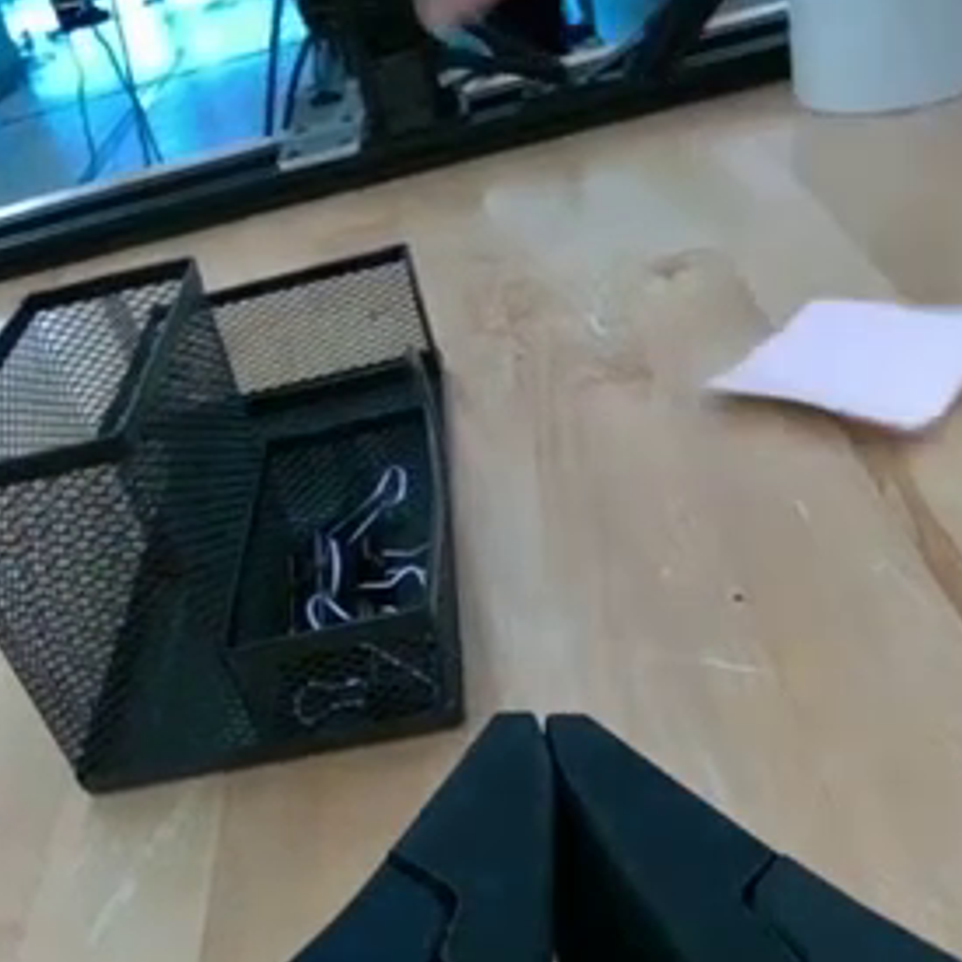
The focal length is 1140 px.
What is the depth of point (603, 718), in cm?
27.3
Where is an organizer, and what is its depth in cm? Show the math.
Position in the image: (176, 432)
Opposite edges: (141, 269), (236, 764)
Size in pixels = sqrt((236 - 141)^2 + (764 - 269)^2) = 504 px
Actual size: about 13.9 cm
Distance from the camera = focal length * actual size / size in pixels = 1140 * 13.9 / 504 = 31.4 cm
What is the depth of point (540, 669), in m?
0.292
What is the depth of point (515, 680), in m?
0.290
